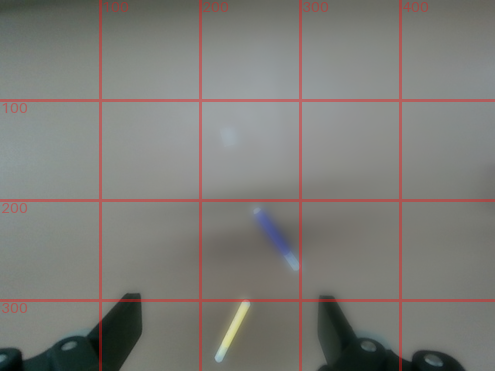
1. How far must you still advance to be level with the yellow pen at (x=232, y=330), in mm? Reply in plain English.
Along the gripper's pointing direction, the yellow pen at (x=232, y=330) lies ahead of the fingertips by 362 mm.
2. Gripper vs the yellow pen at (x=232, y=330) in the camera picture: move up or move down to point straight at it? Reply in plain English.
For the fingers to point right at the yellow pen at (x=232, y=330), the wrist-cam view says move down.
